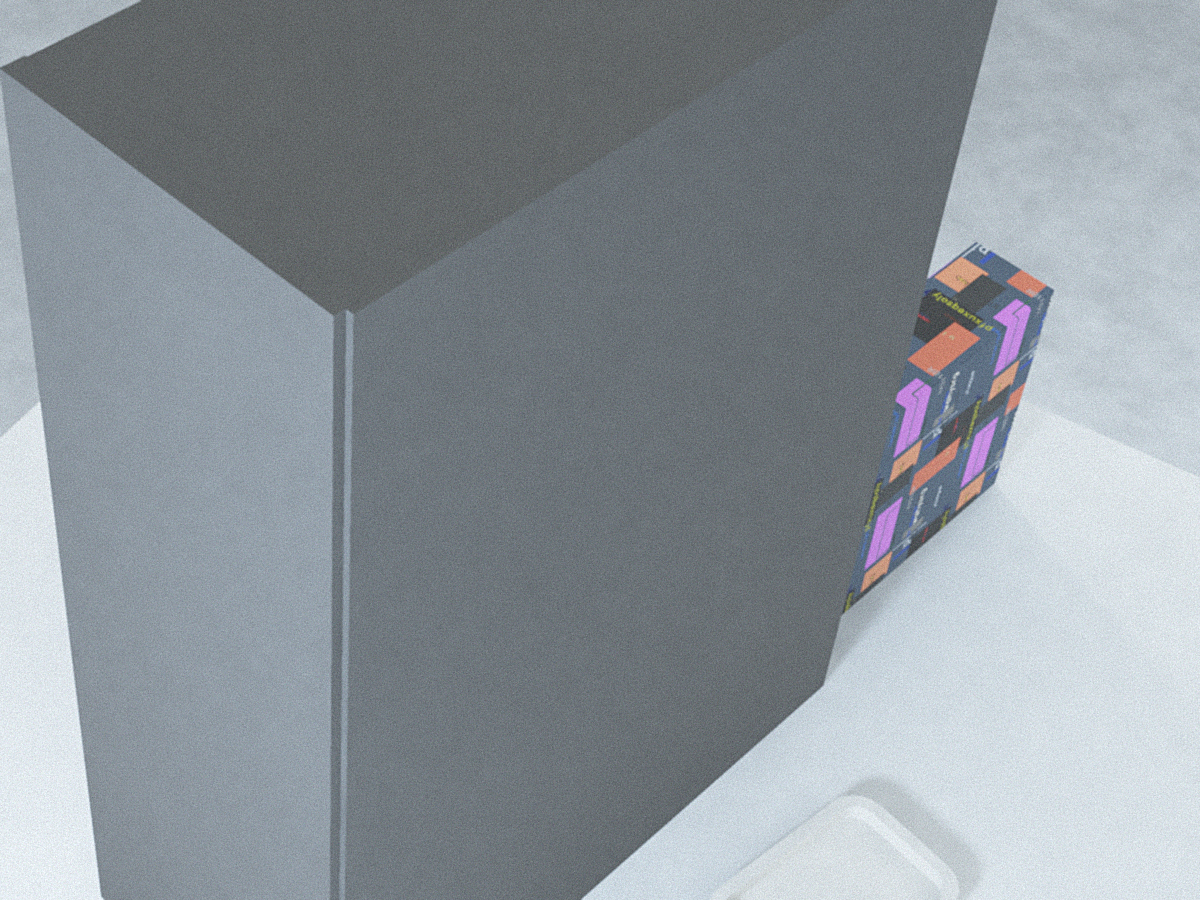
Operator: How far does the spot at (564, 897) lie from the point of view of this shot (feet)?
Robot: 4.2 feet
Operator: Along the viewing direction, how far away is the spot at (365, 240) (feet)?
Robot: 2.7 feet
Operator: In this image, which is closer: the spot at (885, 262) or the spot at (689, 772)?
Robot: The spot at (885, 262)
Operator: What distance separates the spot at (689, 772) from the spot at (967, 477) (feet)?
Robot: 1.0 feet
Operator: Which one is less deep in the scene, the spot at (826, 653) or the spot at (1068, 15)?
Robot: The spot at (826, 653)
